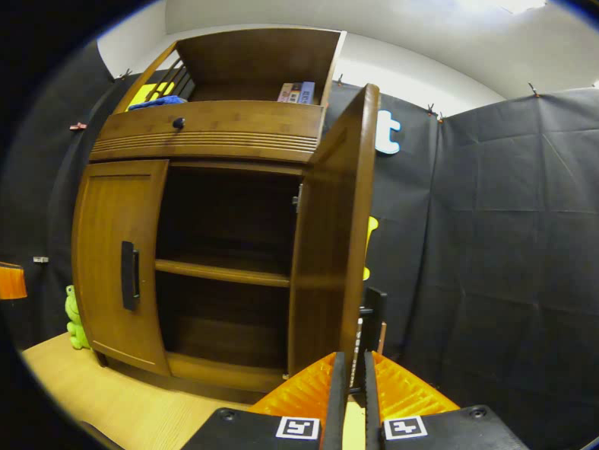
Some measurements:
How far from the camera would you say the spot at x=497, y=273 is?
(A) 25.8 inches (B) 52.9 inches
A
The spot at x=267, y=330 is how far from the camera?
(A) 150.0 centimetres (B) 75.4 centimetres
B
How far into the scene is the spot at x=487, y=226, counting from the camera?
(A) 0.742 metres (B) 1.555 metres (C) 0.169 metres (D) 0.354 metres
A
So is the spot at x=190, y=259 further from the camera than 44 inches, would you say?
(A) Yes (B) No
B
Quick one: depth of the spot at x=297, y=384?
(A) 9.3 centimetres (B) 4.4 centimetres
A
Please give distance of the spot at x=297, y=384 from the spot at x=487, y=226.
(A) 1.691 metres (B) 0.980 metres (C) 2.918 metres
B
